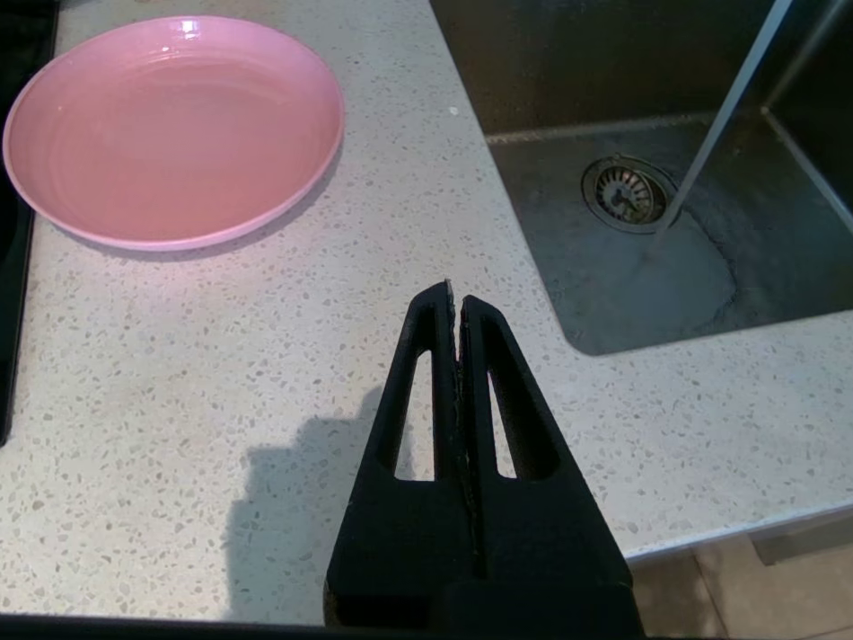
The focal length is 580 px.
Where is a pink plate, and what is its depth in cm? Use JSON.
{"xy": [174, 127], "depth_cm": 36.5}
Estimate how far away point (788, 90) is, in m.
0.698
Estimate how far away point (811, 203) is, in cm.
65.5
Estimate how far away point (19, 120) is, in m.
0.335
